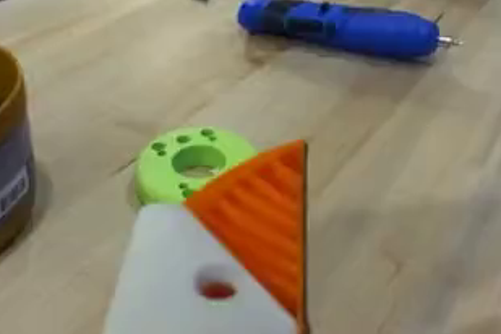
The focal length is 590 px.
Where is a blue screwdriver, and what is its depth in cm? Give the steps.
Pixel: (367, 29)
Edges: (238, 12), (460, 43)
Size in the image = √((460 - 238)² + (43 - 12)²) = 224 px
Real size ≈ 23.8 cm
Distance from the camera = focal length × real size / size in the image = 590 × 23.8 / 224 = 62.7 cm
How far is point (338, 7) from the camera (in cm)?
59.7
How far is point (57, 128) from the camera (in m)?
0.475
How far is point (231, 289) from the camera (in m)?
0.136
